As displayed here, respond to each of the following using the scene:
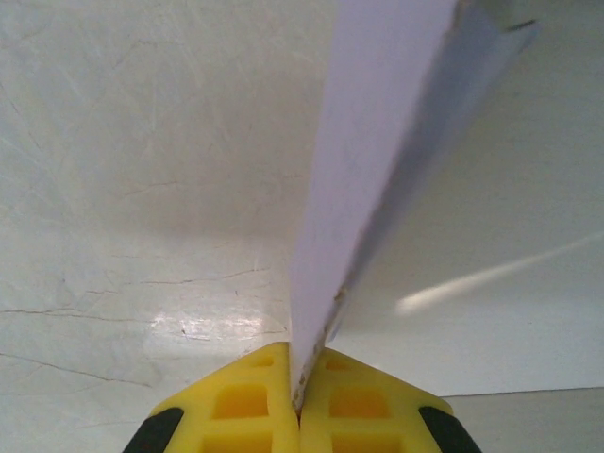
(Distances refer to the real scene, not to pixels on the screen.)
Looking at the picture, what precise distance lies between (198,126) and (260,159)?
22mm

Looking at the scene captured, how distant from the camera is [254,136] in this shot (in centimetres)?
11.9

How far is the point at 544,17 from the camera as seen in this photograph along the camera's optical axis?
125 mm

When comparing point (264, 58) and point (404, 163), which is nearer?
point (264, 58)

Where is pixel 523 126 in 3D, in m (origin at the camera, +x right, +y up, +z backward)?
(0.083, 0.037, -0.134)

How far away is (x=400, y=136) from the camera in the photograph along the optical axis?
0.131 meters

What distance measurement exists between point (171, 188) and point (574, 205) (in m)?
0.154

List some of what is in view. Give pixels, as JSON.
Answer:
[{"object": "paper box", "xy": [377, 142]}]

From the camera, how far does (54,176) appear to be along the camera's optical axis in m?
0.113

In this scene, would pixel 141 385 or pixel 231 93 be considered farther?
pixel 141 385

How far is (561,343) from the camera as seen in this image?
16.5cm

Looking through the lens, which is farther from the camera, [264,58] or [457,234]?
[457,234]

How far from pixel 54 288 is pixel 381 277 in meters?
0.115

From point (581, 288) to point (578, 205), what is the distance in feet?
0.127

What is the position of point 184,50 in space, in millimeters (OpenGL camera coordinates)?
(-33, 53, -109)

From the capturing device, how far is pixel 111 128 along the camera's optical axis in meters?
0.112

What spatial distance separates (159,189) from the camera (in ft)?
0.391

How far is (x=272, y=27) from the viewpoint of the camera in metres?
0.111
